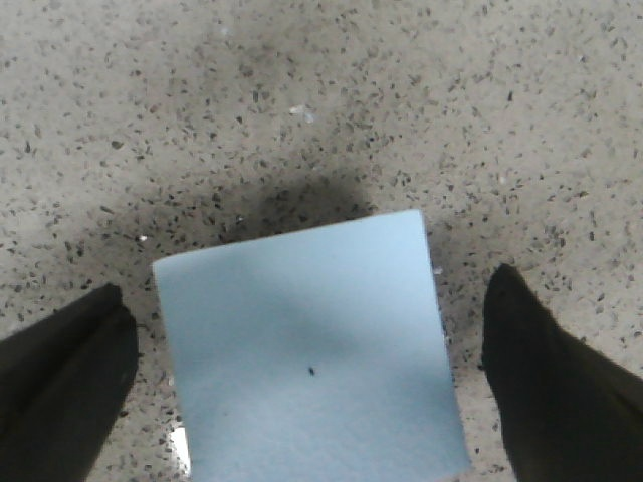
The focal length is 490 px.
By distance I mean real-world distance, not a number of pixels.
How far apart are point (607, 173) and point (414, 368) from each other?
4.52 inches

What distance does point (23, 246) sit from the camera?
0.530ft

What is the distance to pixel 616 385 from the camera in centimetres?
6.9

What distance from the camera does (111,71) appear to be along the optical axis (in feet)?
0.545

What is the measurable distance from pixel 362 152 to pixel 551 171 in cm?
6.6

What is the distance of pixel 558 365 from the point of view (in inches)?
3.05

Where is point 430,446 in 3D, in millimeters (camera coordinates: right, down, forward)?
(23, 48, 105)

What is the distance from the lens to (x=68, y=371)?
7.4cm

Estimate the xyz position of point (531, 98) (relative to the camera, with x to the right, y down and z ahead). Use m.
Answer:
(0.073, -0.042, 0.173)

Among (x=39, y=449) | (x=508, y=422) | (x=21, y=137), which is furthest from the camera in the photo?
(x=21, y=137)

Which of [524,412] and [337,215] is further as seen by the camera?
[337,215]

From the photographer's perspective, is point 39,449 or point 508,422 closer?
point 39,449

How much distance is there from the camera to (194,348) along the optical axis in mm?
103

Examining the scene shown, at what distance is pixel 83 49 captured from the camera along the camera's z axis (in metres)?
0.166

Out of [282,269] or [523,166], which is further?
[523,166]

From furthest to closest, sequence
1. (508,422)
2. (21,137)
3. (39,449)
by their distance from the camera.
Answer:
(21,137) → (508,422) → (39,449)

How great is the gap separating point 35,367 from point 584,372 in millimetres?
77

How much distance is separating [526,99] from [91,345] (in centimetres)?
15.6

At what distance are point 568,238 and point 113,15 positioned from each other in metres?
0.172

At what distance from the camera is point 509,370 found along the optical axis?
3.63 inches

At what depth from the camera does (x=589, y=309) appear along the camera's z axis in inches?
6.70

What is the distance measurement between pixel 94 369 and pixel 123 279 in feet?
0.284

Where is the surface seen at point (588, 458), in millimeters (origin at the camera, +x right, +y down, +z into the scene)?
(38, 34, 70)
